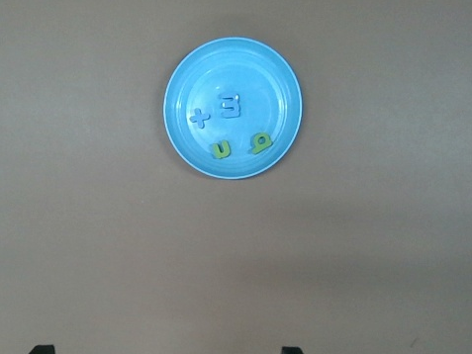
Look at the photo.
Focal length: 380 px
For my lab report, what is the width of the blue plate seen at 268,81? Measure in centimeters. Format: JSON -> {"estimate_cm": 20}
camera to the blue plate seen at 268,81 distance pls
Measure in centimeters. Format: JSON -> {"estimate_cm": 56}
